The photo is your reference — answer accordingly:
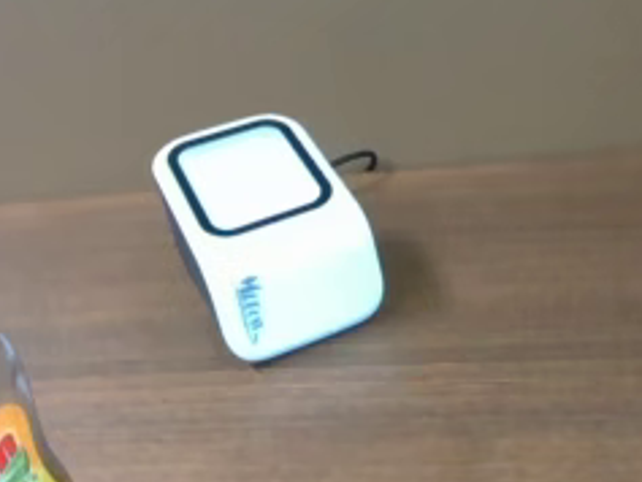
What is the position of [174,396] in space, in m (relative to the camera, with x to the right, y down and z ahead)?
(-0.071, 0.076, 0.449)

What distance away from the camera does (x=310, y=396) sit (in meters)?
0.427

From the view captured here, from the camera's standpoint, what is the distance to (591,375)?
0.400 metres

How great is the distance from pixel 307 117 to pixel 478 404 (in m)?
0.300

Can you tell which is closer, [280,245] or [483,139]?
[280,245]

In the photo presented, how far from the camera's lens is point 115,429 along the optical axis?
1.422 feet

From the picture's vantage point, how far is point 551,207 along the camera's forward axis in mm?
550

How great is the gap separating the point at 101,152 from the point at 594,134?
366 mm

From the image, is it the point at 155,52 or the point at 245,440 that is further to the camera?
the point at 155,52

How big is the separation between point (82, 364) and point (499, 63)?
0.327 m

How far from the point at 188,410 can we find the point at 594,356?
19.6 cm

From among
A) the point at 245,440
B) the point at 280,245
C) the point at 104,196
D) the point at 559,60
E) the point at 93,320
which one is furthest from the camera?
the point at 104,196

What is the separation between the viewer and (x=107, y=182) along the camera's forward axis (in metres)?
0.694

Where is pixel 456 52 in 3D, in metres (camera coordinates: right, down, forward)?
(0.094, -0.129, 0.591)

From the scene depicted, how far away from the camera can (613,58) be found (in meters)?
0.572

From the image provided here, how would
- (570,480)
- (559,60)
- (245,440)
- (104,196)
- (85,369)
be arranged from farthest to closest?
(104,196) → (559,60) → (85,369) → (245,440) → (570,480)

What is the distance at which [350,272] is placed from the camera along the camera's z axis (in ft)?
1.499

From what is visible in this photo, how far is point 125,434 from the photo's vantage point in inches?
16.92

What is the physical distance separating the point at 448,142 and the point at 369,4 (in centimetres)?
11.4

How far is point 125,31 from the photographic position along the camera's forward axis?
62.7cm

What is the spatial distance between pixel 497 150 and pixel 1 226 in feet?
1.212

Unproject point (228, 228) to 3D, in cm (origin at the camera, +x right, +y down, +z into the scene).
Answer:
(-4.5, -0.7, 45.2)

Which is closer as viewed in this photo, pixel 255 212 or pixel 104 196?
pixel 255 212
